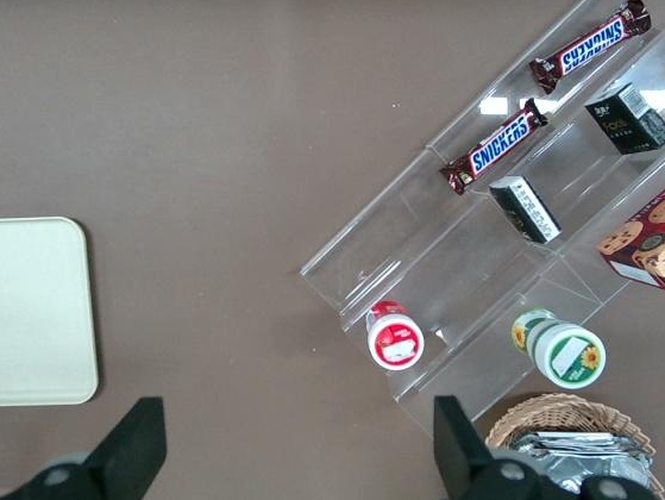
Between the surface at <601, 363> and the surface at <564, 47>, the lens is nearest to the surface at <601, 363>.
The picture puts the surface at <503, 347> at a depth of 54.9 cm.
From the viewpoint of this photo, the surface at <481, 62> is 59.0 cm away.
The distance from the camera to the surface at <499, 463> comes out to 10.3 cm.
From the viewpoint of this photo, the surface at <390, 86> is 59.6 cm away.
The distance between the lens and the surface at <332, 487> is 66.8 cm.
